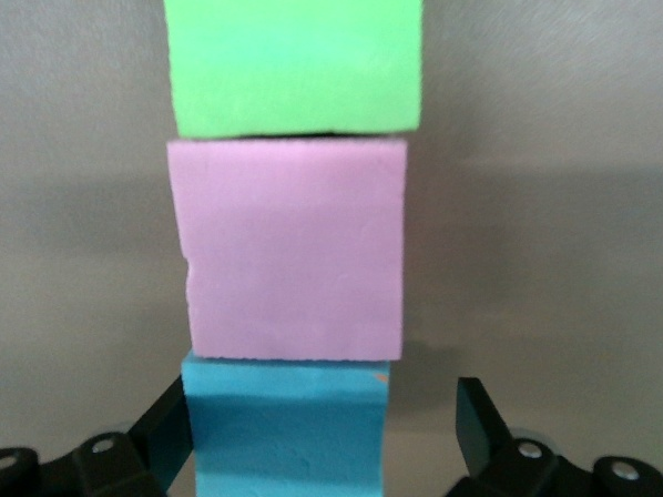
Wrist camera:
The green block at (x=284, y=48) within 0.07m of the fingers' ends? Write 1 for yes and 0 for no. 0
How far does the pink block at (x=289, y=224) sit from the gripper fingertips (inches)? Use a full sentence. The Euclidean distance from the gripper fingertips to the pink block at (x=289, y=224) is 3.3in.
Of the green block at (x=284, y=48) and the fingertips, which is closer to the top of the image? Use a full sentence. The green block at (x=284, y=48) is closer to the top edge than the fingertips.
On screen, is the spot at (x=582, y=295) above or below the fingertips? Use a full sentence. In the image, the spot at (x=582, y=295) is above the fingertips.
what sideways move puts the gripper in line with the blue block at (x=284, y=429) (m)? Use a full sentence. For the fingers to line up with the blue block at (x=284, y=429), the hand should shift 0.012m left.
